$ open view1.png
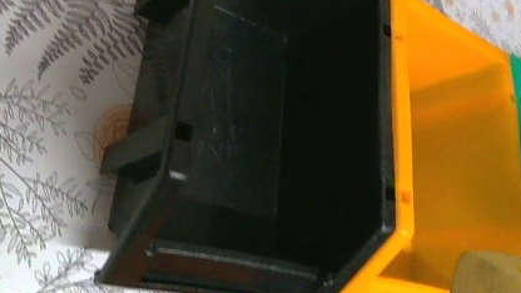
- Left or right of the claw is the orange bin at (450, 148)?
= right
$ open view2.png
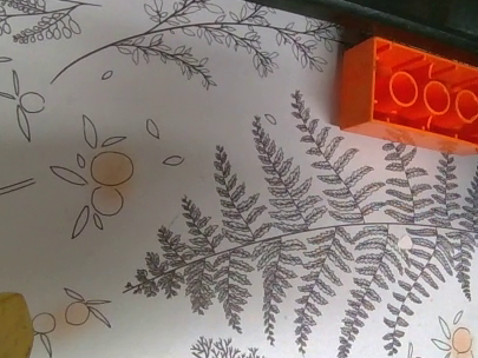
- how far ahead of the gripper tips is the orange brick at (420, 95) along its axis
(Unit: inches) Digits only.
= 3.6
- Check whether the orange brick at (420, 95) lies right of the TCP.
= yes
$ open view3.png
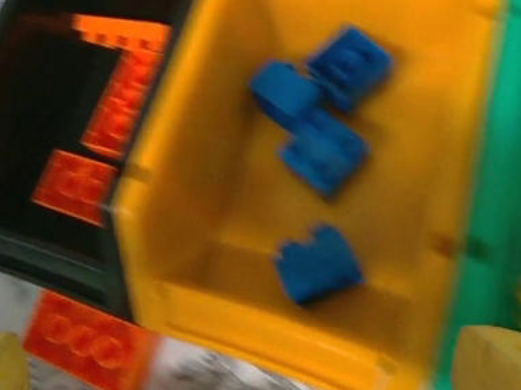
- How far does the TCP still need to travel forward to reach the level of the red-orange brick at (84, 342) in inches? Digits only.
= 4.9
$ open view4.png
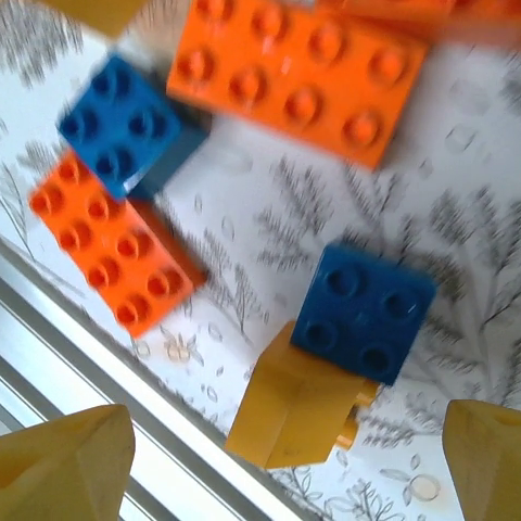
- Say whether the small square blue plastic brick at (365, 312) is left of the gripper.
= no
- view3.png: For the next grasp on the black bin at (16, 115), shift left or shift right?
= left
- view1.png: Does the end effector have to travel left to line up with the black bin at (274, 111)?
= no
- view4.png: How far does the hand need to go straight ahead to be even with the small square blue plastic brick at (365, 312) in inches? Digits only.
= 1.1
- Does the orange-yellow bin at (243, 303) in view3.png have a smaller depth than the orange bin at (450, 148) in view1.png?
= yes
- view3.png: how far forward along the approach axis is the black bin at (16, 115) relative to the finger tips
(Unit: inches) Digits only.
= 8.2
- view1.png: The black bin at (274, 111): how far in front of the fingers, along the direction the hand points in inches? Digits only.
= 8.0
